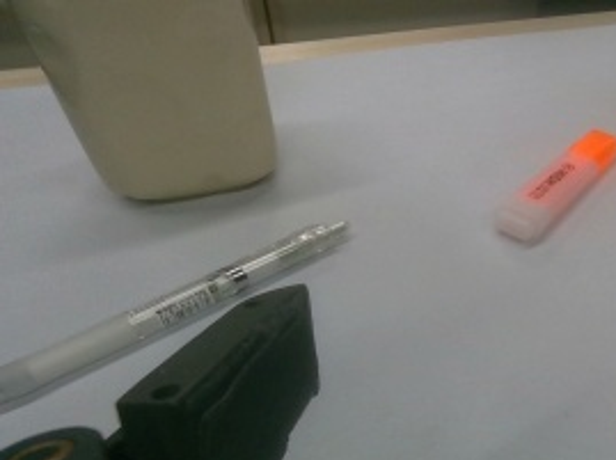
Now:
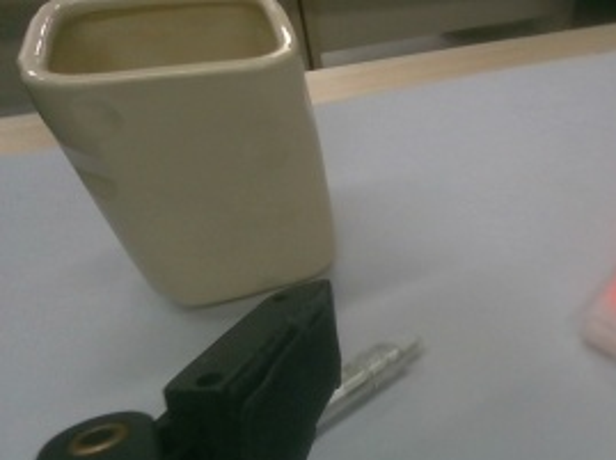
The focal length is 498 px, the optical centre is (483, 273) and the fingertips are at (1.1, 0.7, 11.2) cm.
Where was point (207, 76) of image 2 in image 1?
out of view
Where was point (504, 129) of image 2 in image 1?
[441, 83]
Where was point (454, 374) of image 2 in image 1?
[378, 251]
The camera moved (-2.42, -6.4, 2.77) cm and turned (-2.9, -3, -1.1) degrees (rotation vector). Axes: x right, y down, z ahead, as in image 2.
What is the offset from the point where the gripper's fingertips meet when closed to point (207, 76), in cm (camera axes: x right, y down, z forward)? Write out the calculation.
Match in image 1: out of view, so can't triangulate
Estimated depth ~ 15.3 cm
Right of the camera = (x - centre x) * depth / focal length = (207 - 483) * 15.3 / 498 = -8.5 cm
Down from the camera = (y - centre y) * depth / focal length = (76 - 273) * 15.3 / 498 = -6.1 cm
From the fingertips = (right, down, depth) - fingertips = (-8.5, -6.1, 15.3) - (1.1, 0.7, 11.2) = (-9.6, -6.8, 4.1) cm
Between the fingers? no
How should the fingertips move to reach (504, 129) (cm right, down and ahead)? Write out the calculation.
Match in image 1: (441, 83)
Lens distortion: small
Corrected for the turn = (441, 83) rotated by (2.9, 3, 1.1) degrees = (471, 54)
Disparity in y = 54 - 129 = -75 px
Pixels from centre = 54 - 273 = -219 px
Depth = (focal length * move down - pixels from centre * move ahead) / disparity = (498 * (-6.4) - (-219) * 2.77) / (-75) = (-3187.2 - (-606.63)) / (-75) = -2580.57 / (-75) = 34.4 cm
Right of the camera = (x - centre x) * depth / focal length = (504 - 483) * 34.4 / 498 = 1.5 cm
Down from the camera = (y - centre y) * depth / focal length = (129 - 273) * 34.4 / 498 = -9.9 cm
From the fingertips = (right, down, depth) - fingertips = (1.5, -9.9, 34.4) - (1.1, 0.7, 11.2) = (0.4, -10.6, 23.2) cm
Between the fingers? no
